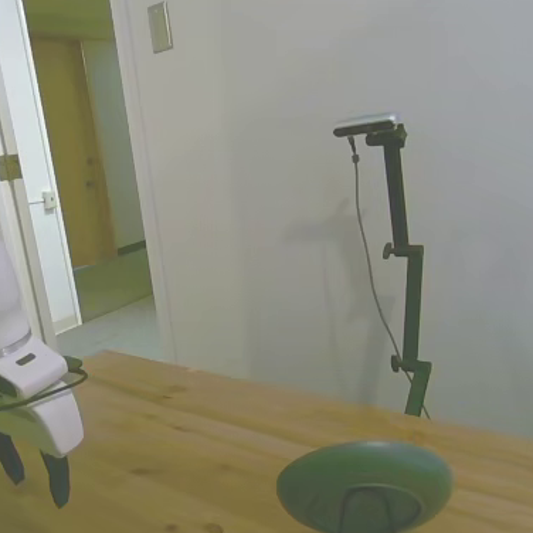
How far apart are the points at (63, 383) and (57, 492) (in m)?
0.152
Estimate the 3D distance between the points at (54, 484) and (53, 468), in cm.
2.4
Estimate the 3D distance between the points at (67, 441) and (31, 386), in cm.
7.7
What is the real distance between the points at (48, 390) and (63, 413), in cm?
2.9
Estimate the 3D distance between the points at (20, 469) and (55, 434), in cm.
18.1
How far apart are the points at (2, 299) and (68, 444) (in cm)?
17.2
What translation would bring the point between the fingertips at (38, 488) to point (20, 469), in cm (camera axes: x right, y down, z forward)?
-3.0, -1.6, 2.3
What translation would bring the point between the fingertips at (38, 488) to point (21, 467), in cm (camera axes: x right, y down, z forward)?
-2.9, -1.9, 2.5
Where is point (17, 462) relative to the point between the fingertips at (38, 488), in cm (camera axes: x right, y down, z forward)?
-3.3, -2.7, 1.9
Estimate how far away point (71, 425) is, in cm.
60.6
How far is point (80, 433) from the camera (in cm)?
61.6
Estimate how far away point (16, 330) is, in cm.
60.6
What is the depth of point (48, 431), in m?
0.588
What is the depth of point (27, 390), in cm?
57.2
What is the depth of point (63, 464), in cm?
65.9
